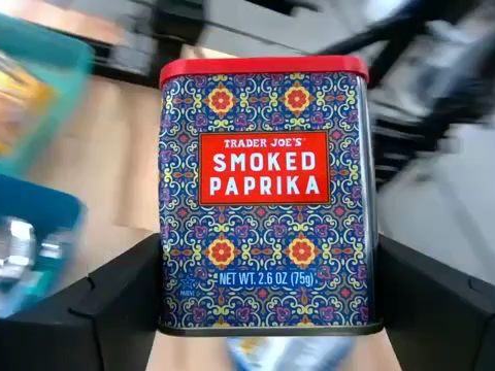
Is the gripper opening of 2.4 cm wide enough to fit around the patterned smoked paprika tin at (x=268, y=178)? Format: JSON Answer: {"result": false}
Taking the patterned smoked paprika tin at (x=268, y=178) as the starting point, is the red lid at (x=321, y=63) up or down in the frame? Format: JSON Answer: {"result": "up"}
